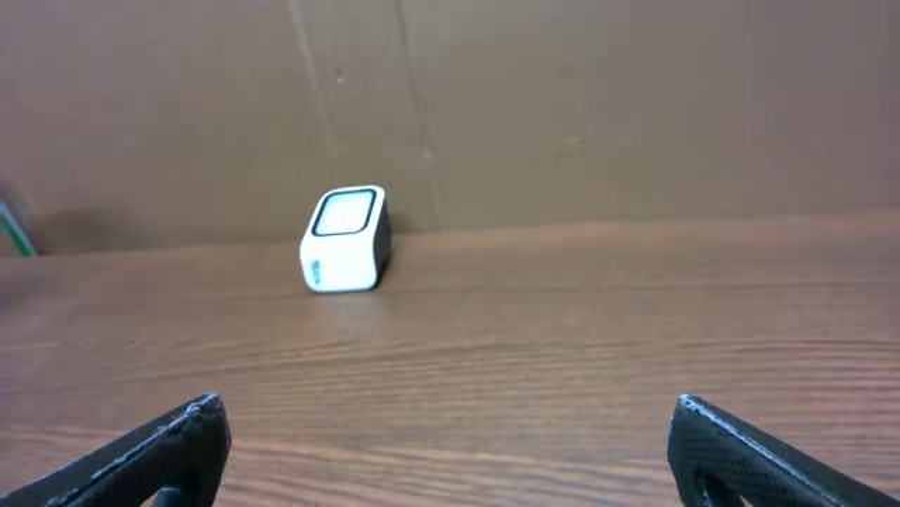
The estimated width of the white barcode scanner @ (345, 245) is 0.10 metres.
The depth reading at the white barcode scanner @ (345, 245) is 0.52 metres.
